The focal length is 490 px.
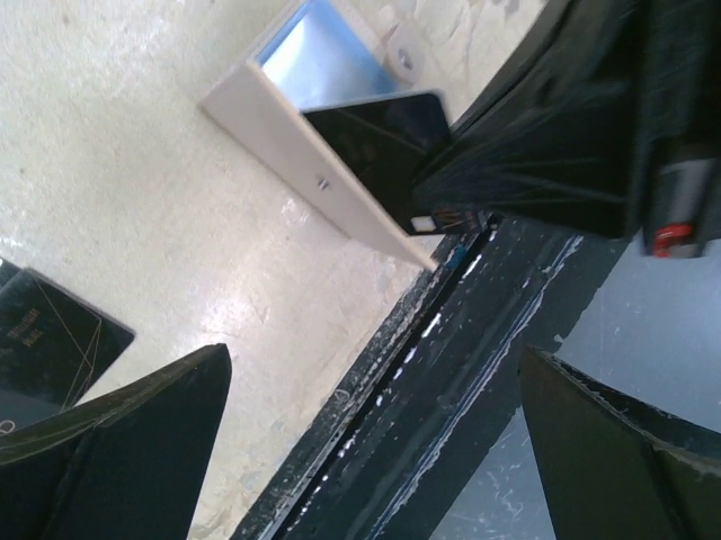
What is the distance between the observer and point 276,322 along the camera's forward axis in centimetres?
26.4

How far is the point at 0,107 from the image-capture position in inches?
7.67

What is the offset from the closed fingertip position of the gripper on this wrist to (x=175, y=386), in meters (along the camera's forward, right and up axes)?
(-0.035, -0.045, -0.001)

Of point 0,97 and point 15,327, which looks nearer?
point 0,97

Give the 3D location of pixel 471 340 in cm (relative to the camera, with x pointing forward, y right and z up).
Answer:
(31.8, 7.5, -4.7)

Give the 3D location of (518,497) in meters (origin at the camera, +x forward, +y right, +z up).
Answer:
(0.379, 0.128, -0.185)

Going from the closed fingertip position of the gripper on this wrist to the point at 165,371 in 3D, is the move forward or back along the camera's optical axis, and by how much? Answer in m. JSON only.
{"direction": "back", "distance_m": 0.031}

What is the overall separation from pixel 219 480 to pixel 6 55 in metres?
0.223

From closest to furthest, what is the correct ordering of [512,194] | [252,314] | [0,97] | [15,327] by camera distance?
[512,194]
[0,97]
[15,327]
[252,314]

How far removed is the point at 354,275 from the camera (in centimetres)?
27.6

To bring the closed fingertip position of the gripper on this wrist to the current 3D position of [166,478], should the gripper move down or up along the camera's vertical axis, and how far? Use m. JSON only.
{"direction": "down", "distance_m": 0.020}

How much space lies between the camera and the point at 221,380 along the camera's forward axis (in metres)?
0.141

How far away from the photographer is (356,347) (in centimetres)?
29.0

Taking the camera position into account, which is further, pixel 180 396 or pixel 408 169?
pixel 408 169

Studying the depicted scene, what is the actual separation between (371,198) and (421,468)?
0.218 meters

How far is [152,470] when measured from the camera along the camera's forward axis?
0.102 metres

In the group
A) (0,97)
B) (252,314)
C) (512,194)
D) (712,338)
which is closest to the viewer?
(512,194)

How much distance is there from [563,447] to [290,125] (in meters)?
0.133

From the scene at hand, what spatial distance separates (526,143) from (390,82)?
129 mm

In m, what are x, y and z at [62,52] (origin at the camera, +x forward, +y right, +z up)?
(0.198, -0.116, 0.085)

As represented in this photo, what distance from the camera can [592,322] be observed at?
35.9 cm

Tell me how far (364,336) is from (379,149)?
5.56 inches

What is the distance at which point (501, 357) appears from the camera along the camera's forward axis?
329mm

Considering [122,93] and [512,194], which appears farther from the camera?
[122,93]

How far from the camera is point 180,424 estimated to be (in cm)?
11.5

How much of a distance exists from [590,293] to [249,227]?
0.253 m

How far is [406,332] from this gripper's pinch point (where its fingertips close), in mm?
156
